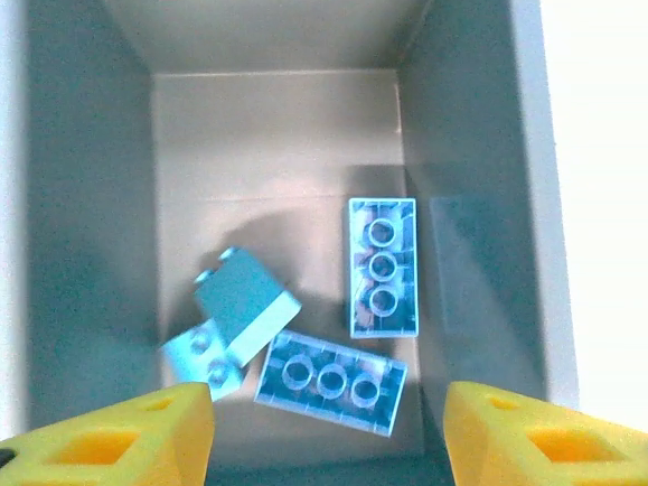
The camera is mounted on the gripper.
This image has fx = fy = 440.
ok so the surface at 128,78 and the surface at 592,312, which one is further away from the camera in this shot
Of the two, the surface at 128,78 and the surface at 592,312, the farther is the surface at 592,312.
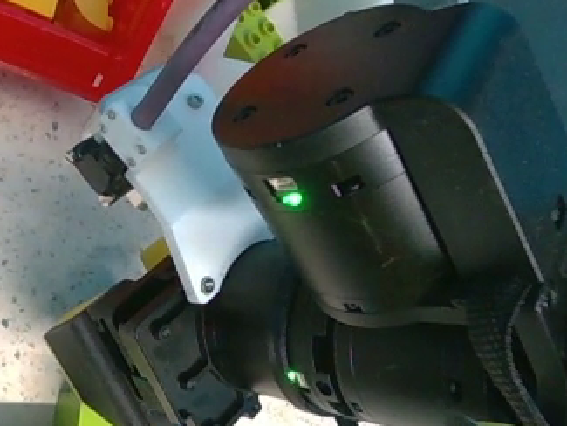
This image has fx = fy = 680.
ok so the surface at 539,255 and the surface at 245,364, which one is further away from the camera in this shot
Of the two, the surface at 539,255 and the surface at 245,364, the farther is the surface at 245,364.
